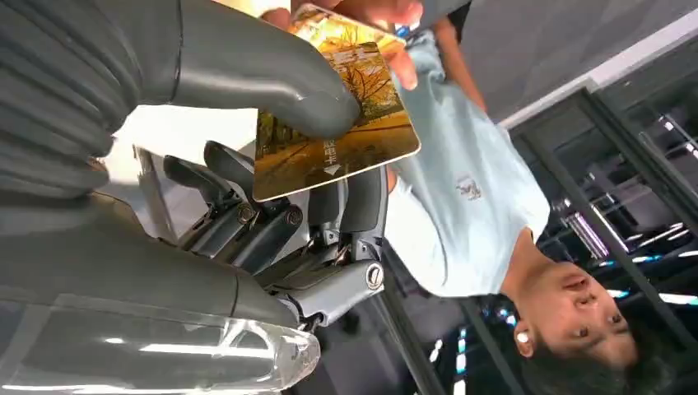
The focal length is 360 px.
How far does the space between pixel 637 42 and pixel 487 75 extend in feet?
5.445

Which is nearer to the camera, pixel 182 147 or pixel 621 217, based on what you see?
pixel 182 147

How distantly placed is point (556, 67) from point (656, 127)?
126.0 cm

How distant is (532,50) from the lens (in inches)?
91.29

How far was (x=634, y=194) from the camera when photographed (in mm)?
3118

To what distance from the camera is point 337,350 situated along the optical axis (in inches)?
136.57

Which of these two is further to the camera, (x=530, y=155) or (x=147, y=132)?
(x=530, y=155)

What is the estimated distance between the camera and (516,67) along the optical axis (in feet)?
7.981

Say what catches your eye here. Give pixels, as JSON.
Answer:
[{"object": "card", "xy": [362, 146]}]

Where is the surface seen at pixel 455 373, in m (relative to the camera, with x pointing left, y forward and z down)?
(-0.958, 3.201, 1.566)

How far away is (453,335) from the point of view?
10.717ft

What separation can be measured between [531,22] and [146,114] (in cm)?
223.0

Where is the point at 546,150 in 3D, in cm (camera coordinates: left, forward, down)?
(-183.9, 331.4, -46.9)

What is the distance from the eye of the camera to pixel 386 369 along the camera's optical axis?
3.357 m

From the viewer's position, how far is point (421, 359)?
3.072 metres

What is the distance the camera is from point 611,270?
307.8 centimetres

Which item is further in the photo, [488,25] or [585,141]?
[585,141]

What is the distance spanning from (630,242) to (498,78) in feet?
6.484
